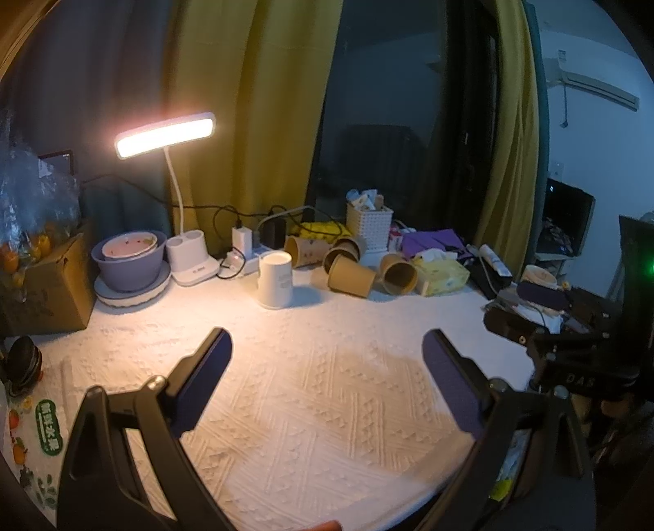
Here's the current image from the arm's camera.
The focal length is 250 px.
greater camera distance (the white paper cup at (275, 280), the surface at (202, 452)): the white paper cup at (275, 280)
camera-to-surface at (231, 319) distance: 37.7 cm
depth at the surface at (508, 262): 97.6 cm
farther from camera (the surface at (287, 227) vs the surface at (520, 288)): the surface at (287, 227)
